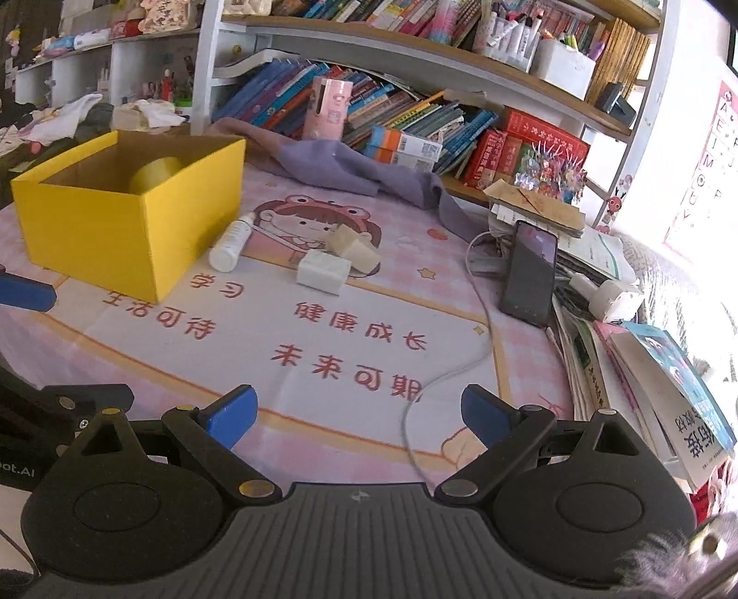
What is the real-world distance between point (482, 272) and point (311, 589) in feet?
1.59

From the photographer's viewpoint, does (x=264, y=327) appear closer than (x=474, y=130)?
Yes

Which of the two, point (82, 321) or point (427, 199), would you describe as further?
point (427, 199)

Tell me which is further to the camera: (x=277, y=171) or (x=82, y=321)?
(x=277, y=171)

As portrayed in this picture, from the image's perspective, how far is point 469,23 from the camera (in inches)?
19.26

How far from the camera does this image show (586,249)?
459mm

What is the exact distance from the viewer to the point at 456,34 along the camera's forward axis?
1.664 ft

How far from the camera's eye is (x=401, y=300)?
388mm

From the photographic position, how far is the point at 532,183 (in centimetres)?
60.7

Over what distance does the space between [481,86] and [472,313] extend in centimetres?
64.1

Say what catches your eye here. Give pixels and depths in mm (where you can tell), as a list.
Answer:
- white cable [461, 368]
- phone [528, 272]: 431 mm
- yellow box [124, 226]: 241 mm
- white bottle [230, 241]: 352 mm
- charger block [323, 272]: 356 mm
- tape roll [154, 173]: 343 mm

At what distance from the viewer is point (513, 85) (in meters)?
0.57

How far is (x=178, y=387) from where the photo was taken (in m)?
0.24

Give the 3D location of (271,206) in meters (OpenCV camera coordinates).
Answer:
(-0.134, -0.155, 0.503)

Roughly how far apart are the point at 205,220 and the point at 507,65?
1.875ft

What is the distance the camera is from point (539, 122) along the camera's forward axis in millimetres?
596

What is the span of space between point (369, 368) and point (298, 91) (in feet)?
2.13

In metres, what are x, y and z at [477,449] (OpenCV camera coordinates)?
(0.098, 0.117, 0.255)
